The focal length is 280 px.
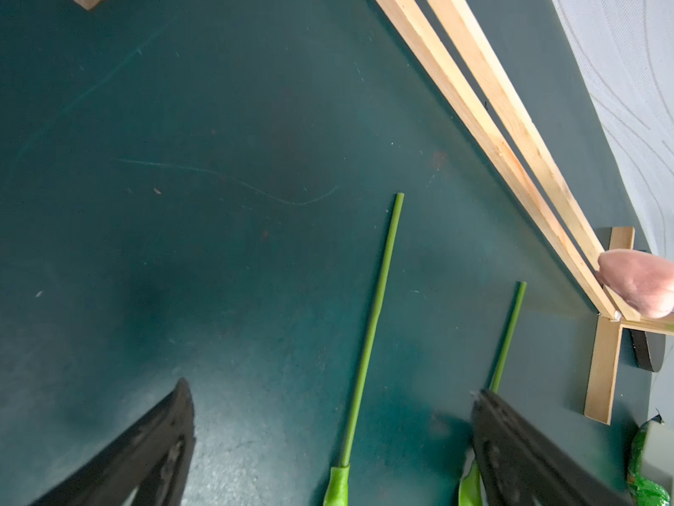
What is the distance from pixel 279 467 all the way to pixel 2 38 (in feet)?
0.680

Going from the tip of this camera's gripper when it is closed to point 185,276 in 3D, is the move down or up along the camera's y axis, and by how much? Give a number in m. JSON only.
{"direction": "up", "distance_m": 0.038}

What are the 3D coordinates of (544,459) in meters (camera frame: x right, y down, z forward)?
(0.048, 0.045, 0.067)

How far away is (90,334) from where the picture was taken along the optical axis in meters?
0.112

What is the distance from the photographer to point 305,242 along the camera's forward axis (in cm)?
16.1

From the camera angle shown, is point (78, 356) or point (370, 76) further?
point (370, 76)

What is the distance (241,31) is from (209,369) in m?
0.157

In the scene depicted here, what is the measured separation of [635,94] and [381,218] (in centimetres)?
46.7

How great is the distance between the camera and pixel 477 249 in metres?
0.249

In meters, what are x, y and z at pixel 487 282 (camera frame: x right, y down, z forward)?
(0.136, 0.024, 0.257)

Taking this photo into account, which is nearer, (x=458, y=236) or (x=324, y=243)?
(x=324, y=243)

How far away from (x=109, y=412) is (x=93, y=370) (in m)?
0.018

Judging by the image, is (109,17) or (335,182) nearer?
(109,17)

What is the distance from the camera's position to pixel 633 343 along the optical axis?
19.22 inches

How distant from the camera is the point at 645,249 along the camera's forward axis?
0.559m

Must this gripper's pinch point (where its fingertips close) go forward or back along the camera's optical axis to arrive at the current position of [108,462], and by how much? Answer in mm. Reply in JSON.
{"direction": "back", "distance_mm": 30}

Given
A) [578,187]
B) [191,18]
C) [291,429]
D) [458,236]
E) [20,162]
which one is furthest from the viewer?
[578,187]

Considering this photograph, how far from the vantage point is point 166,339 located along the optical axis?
0.413 feet

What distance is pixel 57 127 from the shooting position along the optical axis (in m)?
0.106

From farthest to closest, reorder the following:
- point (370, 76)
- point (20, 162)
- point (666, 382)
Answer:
point (666, 382) > point (370, 76) > point (20, 162)

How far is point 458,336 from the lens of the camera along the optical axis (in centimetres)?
23.6

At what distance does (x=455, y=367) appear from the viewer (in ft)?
0.766

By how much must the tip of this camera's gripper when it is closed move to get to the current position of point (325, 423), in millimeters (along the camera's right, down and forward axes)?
(-6, 45, 73)

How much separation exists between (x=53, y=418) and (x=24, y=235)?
0.064 m

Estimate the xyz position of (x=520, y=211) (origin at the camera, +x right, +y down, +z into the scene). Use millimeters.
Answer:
(186, -40, 288)

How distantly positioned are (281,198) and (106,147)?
7.6 centimetres

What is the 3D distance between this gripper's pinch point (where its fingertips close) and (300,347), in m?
0.067
